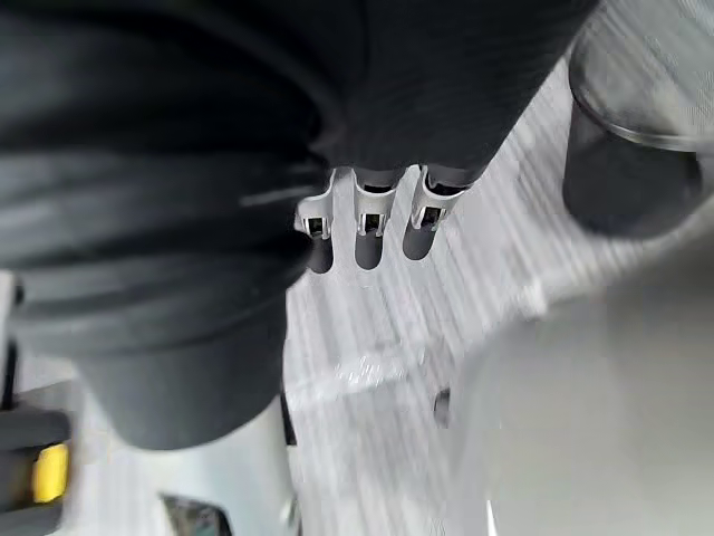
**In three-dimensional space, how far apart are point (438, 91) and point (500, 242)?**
57.1 centimeters

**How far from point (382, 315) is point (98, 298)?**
60.2 centimeters

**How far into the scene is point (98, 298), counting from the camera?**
4.6 centimeters

